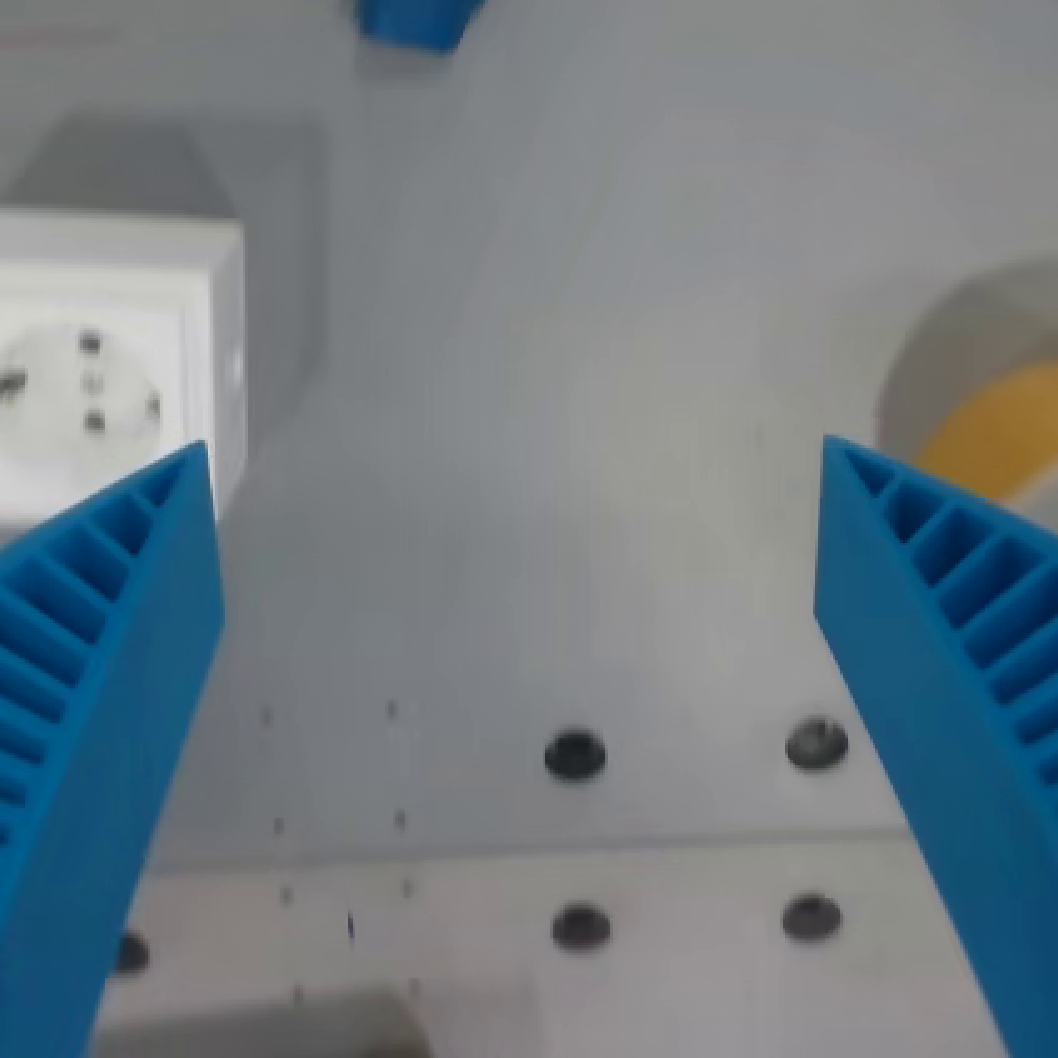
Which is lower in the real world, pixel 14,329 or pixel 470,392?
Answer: pixel 470,392
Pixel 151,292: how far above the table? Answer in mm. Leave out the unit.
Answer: 49
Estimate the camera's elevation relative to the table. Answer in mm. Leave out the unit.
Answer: 377
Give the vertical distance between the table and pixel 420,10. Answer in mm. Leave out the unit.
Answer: 30
